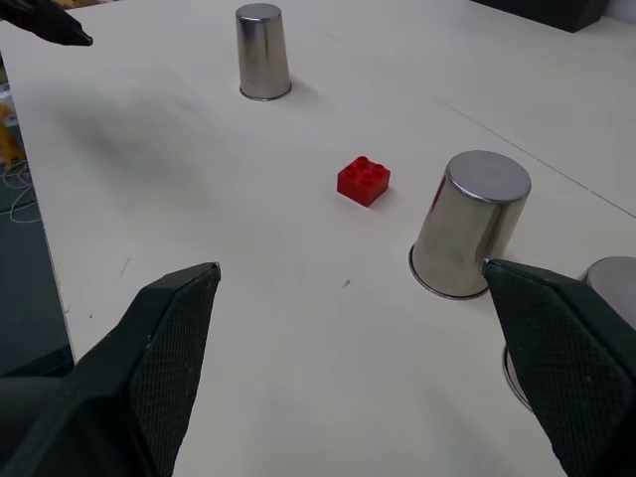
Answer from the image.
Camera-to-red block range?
around 299 mm

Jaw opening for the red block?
around 36 mm

